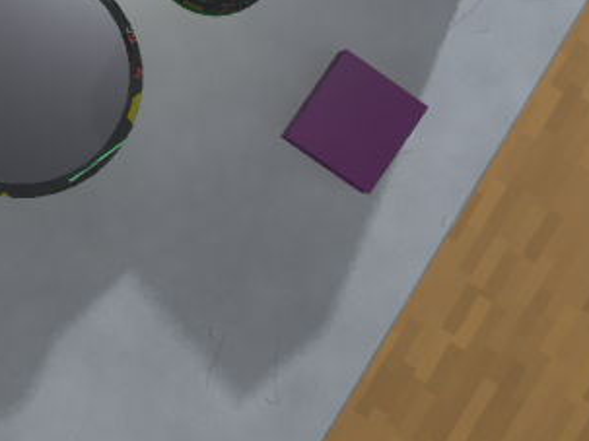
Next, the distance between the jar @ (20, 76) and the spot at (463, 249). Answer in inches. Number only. 37.8
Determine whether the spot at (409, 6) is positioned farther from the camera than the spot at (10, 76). Yep
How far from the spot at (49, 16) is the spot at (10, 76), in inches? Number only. 0.9
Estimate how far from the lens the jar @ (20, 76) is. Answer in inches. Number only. 21.3
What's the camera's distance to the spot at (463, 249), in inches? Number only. 57.8
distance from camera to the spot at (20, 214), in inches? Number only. 25.3
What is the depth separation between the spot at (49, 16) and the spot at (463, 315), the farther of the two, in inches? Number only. 36.6
